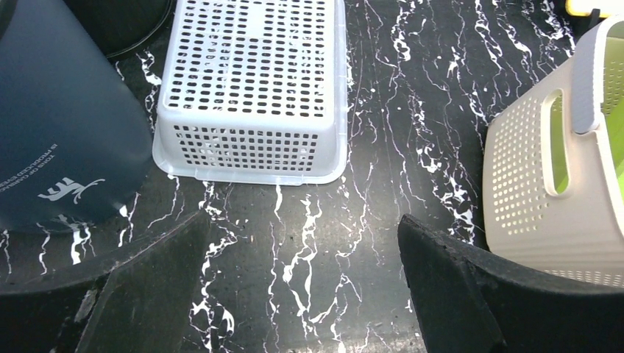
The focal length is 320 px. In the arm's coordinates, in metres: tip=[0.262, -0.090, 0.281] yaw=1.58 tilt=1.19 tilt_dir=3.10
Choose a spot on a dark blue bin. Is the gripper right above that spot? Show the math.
Dark blue bin: at (67, 125)
Spot straight below the gripper: (279, 260)
Error right in the image ~ -0.183 m
Error up in the image ~ 0.093 m
Image right, in the arm's axes = (cos(yaw), sin(yaw)) = (cos(1.58), sin(1.58)) = (-0.009, 1.000)
Image up, in the arm's axes = (-sin(yaw), cos(yaw)) = (-1.000, -0.009)
Move = error right * image right + error up * image up = -0.183 * (-0.009, 1.000) + 0.093 * (-1.000, -0.009) = (-0.091, -0.184) m
Goal = tip + move = (0.262, -0.090) + (-0.091, -0.184) = (0.171, -0.274) m
Length of the move = sqrt((-0.091)**2 + (-0.184)**2) = 0.205 m
Lined up (within 0.02 m)? 0.205 >= 0.02, so no
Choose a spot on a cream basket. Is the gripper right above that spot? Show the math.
Cream basket: at (529, 185)
Spot straight below the gripper: (279, 260)
Error right in the image ~ 0.285 m
Error up in the image ~ 0.080 m
Image right, in the arm's axes = (cos(yaw), sin(yaw)) = (cos(1.58), sin(1.58)) = (-0.009, 1.000)
Image up, in the arm's axes = (-sin(yaw), cos(yaw)) = (-1.000, -0.009)
Move = error right * image right + error up * image up = 0.285 * (-0.009, 1.000) + 0.080 * (-1.000, -0.009) = (-0.083, 0.284) m
Goal = tip + move = (0.262, -0.090) + (-0.083, 0.284) = (0.179, 0.194) m
Length of the move = sqrt((-0.083)**2 + 0.284**2) = 0.296 m
Lined up (within 0.02 m)? 0.296 >= 0.02, so no
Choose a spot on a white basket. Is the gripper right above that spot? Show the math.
White basket: at (258, 73)
Spot straight below the gripper: (279, 260)
Error right in the image ~ -0.034 m
Error up in the image ~ 0.198 m
Image right, in the arm's axes = (cos(yaw), sin(yaw)) = (cos(1.58), sin(1.58)) = (-0.009, 1.000)
Image up, in the arm's axes = (-sin(yaw), cos(yaw)) = (-1.000, -0.009)
Move = error right * image right + error up * image up = -0.034 * (-0.009, 1.000) + 0.198 * (-1.000, -0.009) = (-0.198, -0.036) m
Goal = tip + move = (0.262, -0.090) + (-0.198, -0.036) = (0.064, -0.126) m
Length of the move = sqrt((-0.198)**2 + (-0.036)**2) = 0.201 m
Lined up (within 0.02 m)? 0.201 >= 0.02, so no
